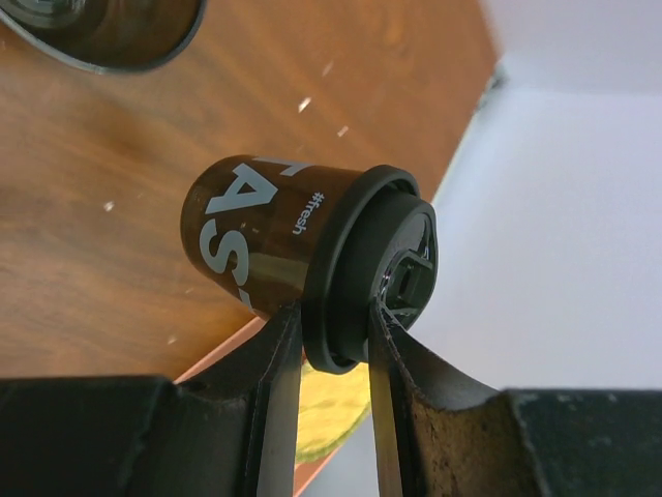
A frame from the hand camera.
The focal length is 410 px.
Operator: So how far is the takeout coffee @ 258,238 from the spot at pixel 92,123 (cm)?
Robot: ~16.0 centimeters.
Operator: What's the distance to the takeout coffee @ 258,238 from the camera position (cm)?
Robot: ~16.2 centimeters.
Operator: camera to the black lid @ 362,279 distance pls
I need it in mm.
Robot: ~139 millimeters.
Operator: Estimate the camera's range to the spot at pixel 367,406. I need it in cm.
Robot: ~53.2 centimeters.
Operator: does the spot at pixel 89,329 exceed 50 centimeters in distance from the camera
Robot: No.
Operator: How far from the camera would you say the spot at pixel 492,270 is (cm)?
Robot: ~56.2 centimeters.
